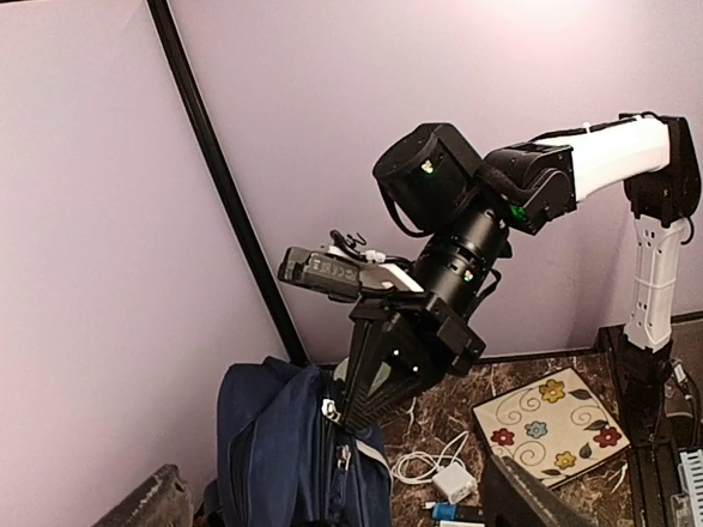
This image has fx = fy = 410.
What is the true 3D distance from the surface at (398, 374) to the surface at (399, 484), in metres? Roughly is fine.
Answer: 0.41
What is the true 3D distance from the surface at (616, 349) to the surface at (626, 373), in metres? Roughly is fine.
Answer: 0.19
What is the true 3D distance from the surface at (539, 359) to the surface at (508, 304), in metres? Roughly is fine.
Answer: 0.13
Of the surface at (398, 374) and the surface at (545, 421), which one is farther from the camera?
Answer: surface at (545, 421)
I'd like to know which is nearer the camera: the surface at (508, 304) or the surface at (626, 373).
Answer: surface at (626, 373)
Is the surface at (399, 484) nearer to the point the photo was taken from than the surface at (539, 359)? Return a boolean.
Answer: True
